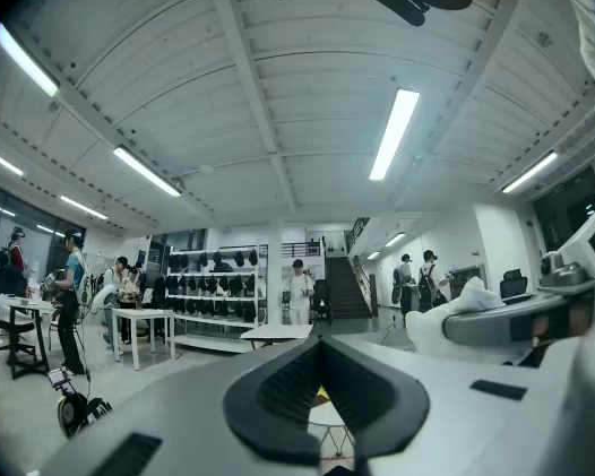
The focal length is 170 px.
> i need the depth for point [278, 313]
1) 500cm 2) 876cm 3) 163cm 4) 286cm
4
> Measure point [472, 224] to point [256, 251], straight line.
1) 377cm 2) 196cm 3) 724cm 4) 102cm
1
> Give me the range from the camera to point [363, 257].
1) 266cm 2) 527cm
2
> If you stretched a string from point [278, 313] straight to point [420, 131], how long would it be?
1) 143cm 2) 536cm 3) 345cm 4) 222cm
3
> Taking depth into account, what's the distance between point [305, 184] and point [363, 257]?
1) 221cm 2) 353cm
2
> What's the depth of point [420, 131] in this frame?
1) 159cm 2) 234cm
1
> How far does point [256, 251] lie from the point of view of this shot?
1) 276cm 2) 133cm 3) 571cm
1
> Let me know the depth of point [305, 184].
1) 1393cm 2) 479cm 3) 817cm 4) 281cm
4
